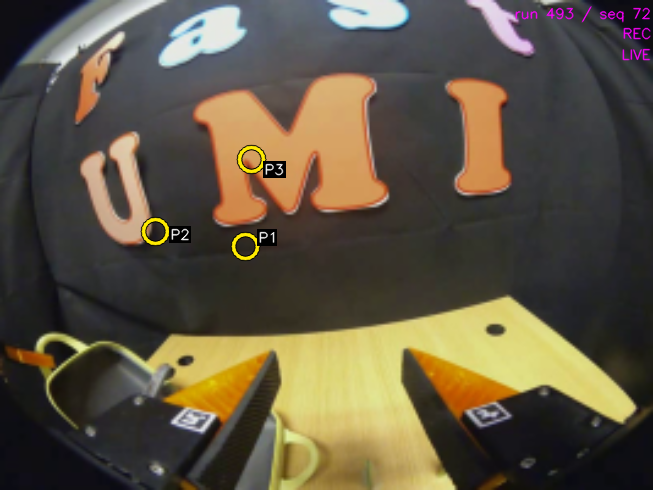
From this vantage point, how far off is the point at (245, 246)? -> 565 millimetres.
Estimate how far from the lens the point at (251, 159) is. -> 475 millimetres.
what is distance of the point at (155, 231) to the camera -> 545 millimetres.
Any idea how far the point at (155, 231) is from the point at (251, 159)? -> 321 millimetres.
